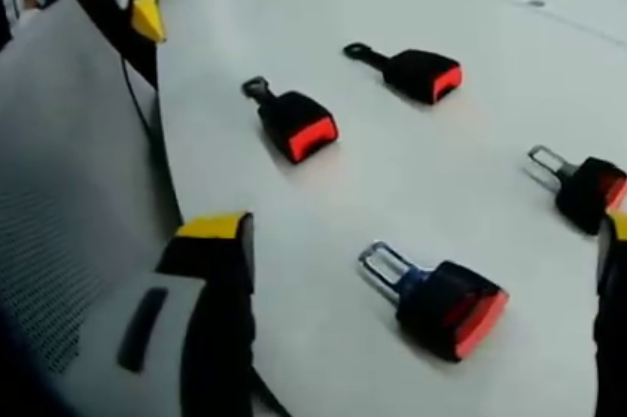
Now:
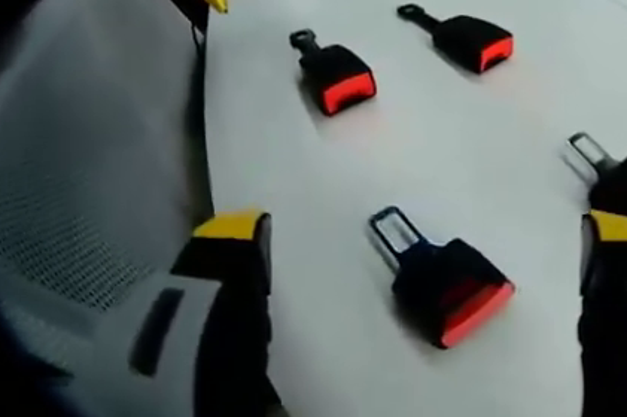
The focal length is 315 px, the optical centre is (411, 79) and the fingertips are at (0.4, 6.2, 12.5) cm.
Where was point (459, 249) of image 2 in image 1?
[450, 270]
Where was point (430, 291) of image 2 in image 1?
[433, 313]
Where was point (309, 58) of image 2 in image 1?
[266, 108]
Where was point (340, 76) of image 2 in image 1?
[301, 123]
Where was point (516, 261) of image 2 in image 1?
[502, 271]
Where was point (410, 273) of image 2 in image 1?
[409, 300]
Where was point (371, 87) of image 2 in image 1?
[333, 130]
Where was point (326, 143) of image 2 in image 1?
[298, 190]
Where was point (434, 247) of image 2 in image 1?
[425, 273]
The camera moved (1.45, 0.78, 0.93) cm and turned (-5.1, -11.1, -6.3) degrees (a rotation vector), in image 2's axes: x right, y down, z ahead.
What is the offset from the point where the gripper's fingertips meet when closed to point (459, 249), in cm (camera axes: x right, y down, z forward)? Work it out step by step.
In image 1: (450, 270)
Lens distortion: too large to triangulate
Estimated depth ~ 13.9 cm
Right of the camera ~ 2.4 cm
Down from the camera ~ 8.5 cm
From the fingertips = (right, down, depth) - fingertips = (2.4, 8.5, 13.9) - (0.4, 6.2, 12.5) = (2.0, 2.3, 1.4) cm
Between the fingers? no
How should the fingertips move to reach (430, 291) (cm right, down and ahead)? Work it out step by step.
In image 1: (433, 313)
Lens distortion: too large to triangulate
Estimated depth ~ 12.0 cm
Right of the camera ~ 0.9 cm
Down from the camera ~ 9.7 cm
From the fingertips = (right, down, depth) - fingertips = (0.9, 9.7, 12.0) - (0.4, 6.2, 12.5) = (0.5, 3.5, -0.5) cm
Between the fingers? no
